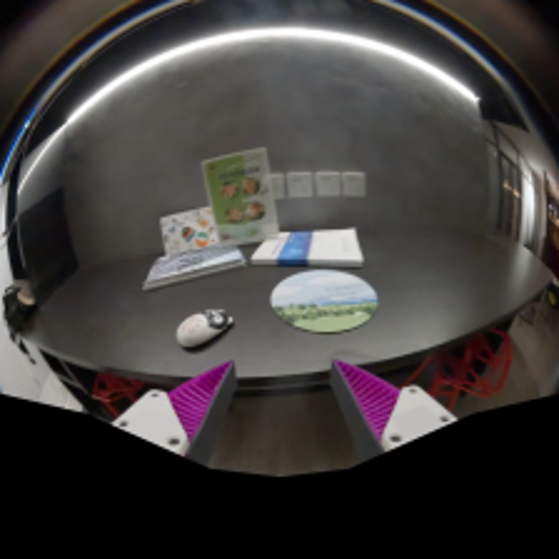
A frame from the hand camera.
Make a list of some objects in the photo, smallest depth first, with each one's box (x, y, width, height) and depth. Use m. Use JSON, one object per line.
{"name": "white computer mouse", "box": [177, 309, 55, 38], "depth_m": 0.334}
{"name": "oval landscape mouse pad", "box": [272, 270, 105, 64], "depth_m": 0.426}
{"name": "white and blue book", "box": [252, 227, 112, 40], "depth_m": 0.618}
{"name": "white wall socket", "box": [270, 175, 14, 25], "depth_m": 0.716}
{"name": "white wall socket", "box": [287, 172, 27, 25], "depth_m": 0.723}
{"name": "white wall socket", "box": [342, 172, 25, 25], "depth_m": 0.725}
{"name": "white wall socket", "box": [314, 172, 28, 25], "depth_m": 0.726}

